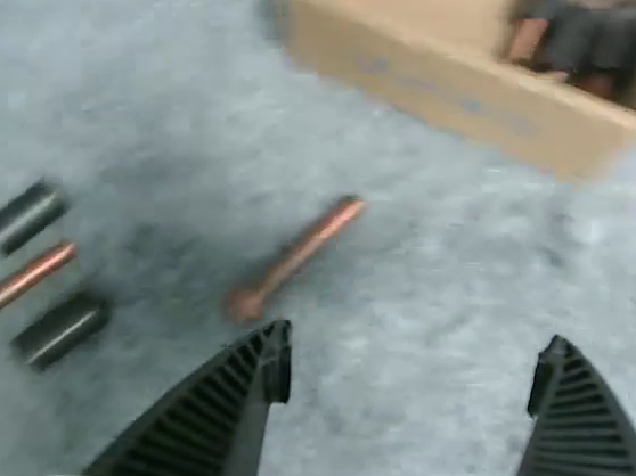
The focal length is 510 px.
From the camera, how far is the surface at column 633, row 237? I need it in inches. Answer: 8.6 in.
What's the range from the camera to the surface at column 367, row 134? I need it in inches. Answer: 9.5 in.
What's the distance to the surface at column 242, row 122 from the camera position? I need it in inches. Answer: 9.8 in.
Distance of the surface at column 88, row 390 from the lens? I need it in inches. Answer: 8.4 in.
